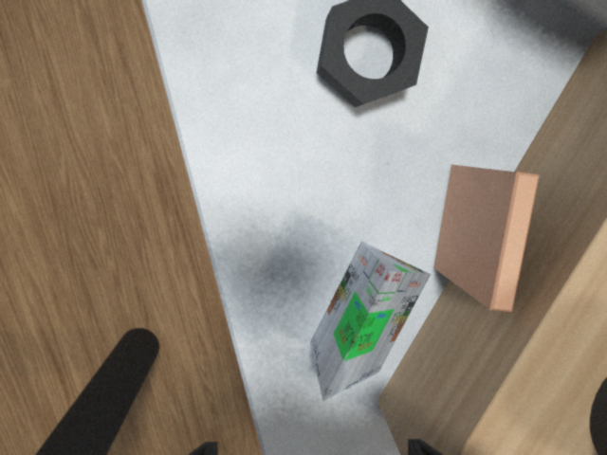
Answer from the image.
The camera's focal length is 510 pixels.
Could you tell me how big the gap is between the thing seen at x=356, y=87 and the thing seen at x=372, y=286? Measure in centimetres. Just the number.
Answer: 5.9
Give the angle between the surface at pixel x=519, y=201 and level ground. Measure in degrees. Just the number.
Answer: 2
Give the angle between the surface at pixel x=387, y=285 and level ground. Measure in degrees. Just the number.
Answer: 55
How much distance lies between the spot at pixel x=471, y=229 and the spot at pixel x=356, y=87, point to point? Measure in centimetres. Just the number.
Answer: 7.1
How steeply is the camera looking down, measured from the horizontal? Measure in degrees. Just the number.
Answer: 80
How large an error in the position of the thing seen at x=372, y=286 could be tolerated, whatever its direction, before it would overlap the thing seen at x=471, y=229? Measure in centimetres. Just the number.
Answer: 0.3
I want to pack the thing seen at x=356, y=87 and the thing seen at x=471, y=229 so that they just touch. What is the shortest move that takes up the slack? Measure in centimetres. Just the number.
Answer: 3.9
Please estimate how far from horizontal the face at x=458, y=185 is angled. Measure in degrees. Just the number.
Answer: 90
